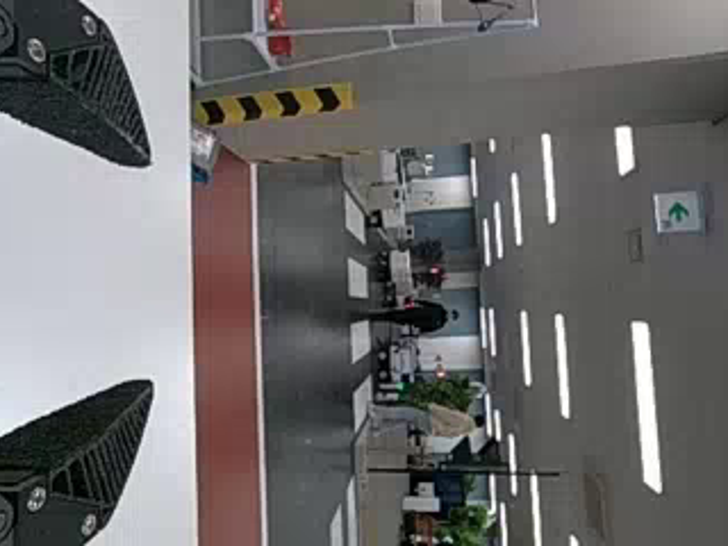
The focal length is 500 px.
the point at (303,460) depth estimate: 419cm
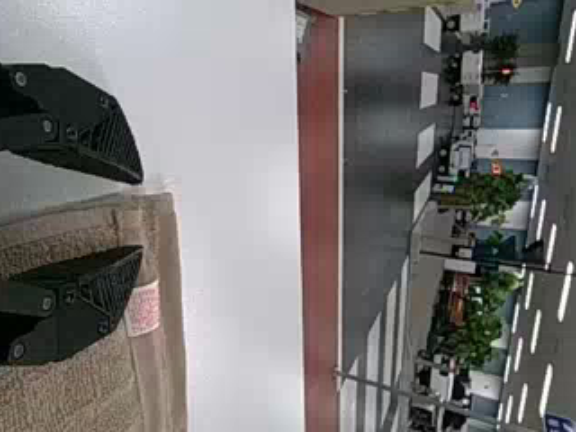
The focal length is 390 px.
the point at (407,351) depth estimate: 720cm
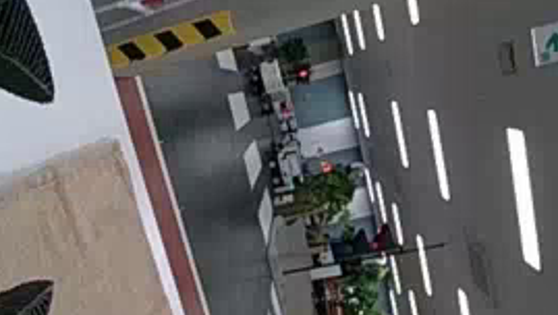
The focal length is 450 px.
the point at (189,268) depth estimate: 321cm
